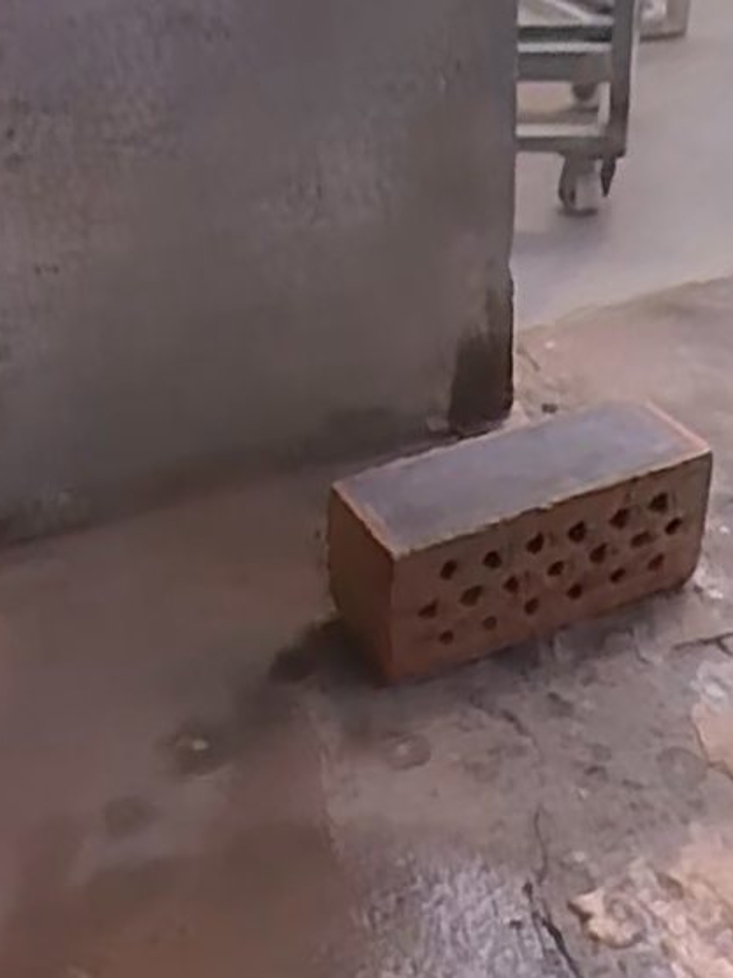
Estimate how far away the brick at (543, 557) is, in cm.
78.2
